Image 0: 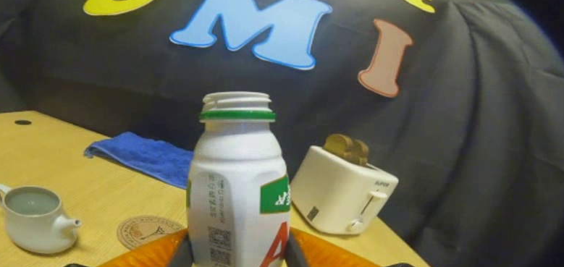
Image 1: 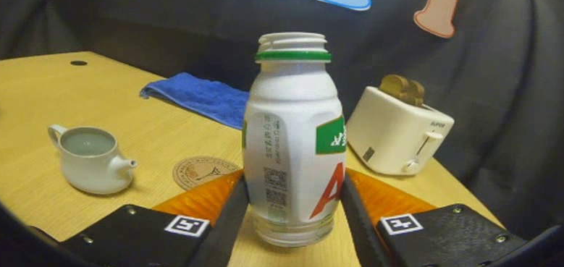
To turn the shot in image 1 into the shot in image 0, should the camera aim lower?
no
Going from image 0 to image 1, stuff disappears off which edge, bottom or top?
top
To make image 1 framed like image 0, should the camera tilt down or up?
up
